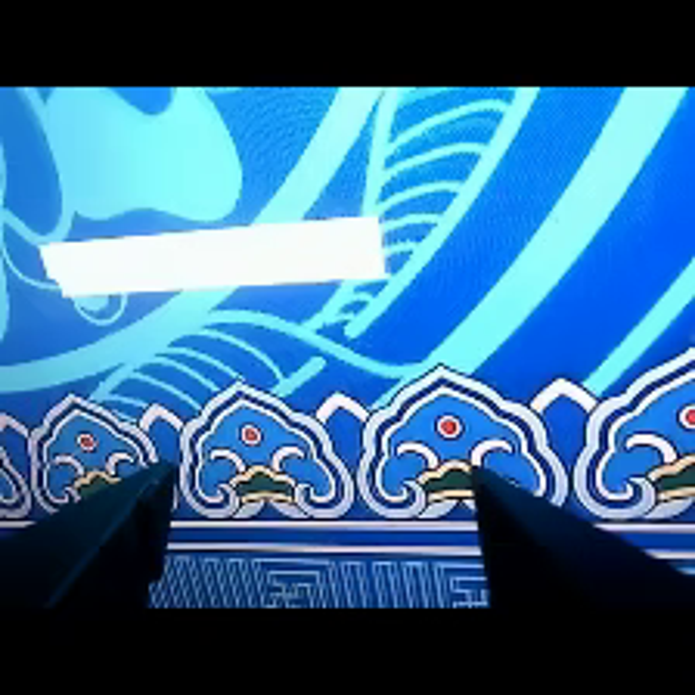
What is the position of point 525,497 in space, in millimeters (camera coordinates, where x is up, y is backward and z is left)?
(-23, -145, -46)

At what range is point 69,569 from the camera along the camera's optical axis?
113mm

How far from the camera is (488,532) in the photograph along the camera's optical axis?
153 mm

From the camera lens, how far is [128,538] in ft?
0.449

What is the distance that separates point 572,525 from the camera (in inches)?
5.14

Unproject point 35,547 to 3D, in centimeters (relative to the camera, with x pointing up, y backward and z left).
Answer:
(-2.6, -11.7, 4.4)

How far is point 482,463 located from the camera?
0.353m

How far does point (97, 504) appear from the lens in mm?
138

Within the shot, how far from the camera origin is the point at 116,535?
130 mm

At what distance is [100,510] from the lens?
0.134 metres

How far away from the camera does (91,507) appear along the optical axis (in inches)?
5.35

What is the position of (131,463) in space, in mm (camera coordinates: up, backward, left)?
(-46, -419, 100)
